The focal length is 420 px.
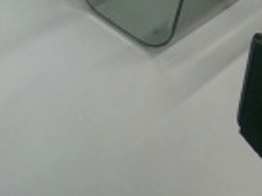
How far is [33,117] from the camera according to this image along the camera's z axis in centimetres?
17.1

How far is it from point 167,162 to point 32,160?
0.05 m

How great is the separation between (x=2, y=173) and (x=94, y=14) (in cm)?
10.4

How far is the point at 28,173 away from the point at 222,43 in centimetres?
11.8

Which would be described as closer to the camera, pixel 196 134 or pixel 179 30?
pixel 196 134

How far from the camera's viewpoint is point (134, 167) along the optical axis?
0.16 metres

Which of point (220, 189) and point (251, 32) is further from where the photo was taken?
point (251, 32)

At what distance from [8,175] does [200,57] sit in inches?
4.25

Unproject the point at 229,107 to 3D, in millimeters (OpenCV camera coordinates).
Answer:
(41, 4, 189)

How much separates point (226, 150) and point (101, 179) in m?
0.05

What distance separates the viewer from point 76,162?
6.29 inches

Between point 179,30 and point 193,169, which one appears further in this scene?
point 179,30

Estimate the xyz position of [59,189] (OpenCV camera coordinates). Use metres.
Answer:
(-0.026, 0.033, 0.151)

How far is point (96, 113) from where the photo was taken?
6.97 inches

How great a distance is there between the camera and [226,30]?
225 mm

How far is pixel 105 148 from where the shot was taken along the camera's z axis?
16.6 centimetres

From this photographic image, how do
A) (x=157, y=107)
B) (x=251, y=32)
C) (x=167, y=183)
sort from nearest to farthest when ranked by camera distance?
(x=167, y=183)
(x=157, y=107)
(x=251, y=32)

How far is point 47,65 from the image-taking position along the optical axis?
19.2 cm

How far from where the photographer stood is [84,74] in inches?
7.52

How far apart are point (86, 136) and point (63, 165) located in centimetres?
1.7

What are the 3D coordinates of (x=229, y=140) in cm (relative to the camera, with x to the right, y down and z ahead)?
(3.8, 1.7, 17.7)

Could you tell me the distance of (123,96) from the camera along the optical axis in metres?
0.19

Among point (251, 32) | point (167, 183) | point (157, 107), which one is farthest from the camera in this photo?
point (251, 32)
